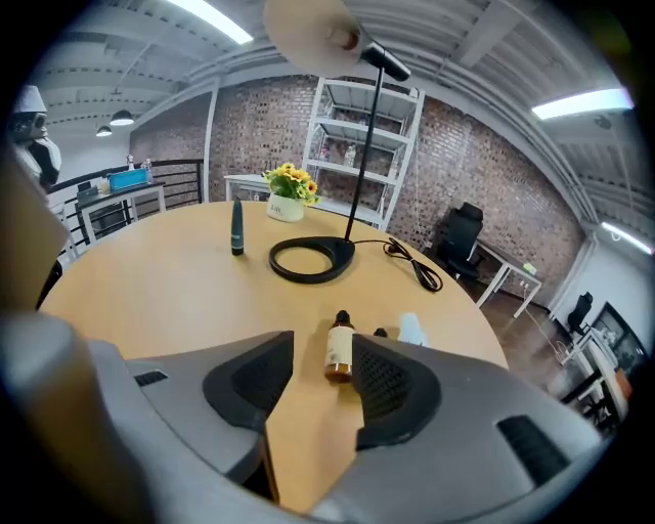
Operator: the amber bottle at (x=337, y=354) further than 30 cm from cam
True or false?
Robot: false
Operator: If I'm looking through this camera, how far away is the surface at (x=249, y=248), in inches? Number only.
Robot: 12.5
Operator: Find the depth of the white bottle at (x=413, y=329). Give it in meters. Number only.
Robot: 0.164
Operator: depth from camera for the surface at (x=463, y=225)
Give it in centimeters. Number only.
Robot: 153.1
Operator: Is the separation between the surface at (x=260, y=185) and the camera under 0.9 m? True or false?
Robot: false
